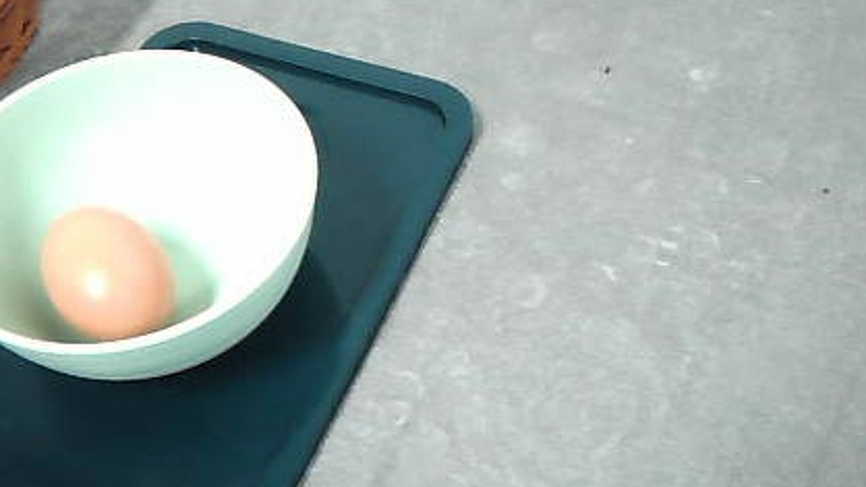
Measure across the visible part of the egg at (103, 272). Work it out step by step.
Actual size ≈ 4.3 cm
Edges: (45, 284), (169, 260)
Apparent size = √((169 - 45)² + (284 - 260)²) = 126 px
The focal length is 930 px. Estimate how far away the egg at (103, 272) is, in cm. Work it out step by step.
Depth = focal length × actual size / apparent size = 930 × 4.3 / 126 = 31.7 cm
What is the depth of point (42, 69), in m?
0.448
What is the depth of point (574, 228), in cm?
37.7
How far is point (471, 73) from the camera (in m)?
0.428
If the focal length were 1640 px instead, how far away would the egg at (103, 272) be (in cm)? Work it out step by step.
Depth = focal length × actual size / apparent size = 1640 × 4.3 / 126 = 56.0 cm
